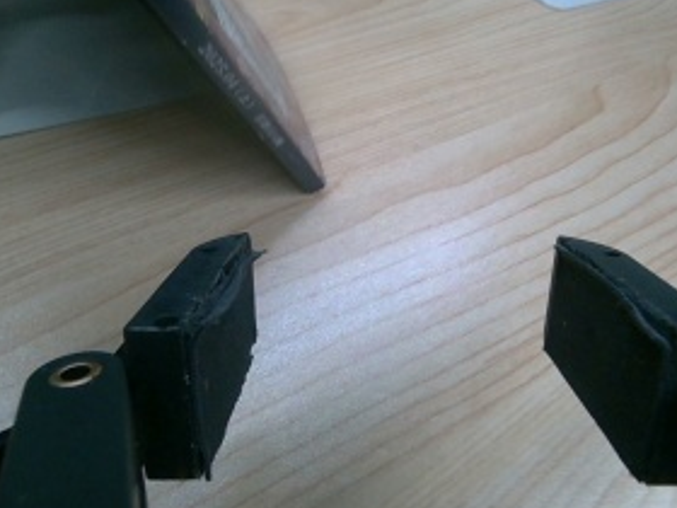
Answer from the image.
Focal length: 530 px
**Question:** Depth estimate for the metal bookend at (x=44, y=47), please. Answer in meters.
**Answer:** 0.189

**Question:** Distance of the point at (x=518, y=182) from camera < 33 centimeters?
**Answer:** Yes.

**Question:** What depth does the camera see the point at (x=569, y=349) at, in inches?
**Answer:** 3.6

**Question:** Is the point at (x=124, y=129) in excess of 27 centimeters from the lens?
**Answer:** No.

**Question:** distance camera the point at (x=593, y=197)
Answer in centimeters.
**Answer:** 18.5

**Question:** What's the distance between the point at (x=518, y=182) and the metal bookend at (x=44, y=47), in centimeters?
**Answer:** 17.7

